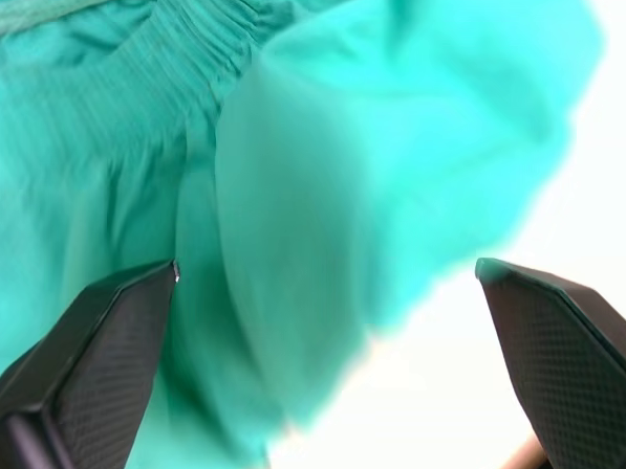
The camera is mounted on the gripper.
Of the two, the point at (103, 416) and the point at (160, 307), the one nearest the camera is the point at (103, 416).
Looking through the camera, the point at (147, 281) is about 8.1cm away.
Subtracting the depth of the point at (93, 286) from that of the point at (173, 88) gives 5.0cm.
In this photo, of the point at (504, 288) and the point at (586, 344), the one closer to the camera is the point at (586, 344).
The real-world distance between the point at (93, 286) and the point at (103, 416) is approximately 2.3cm.
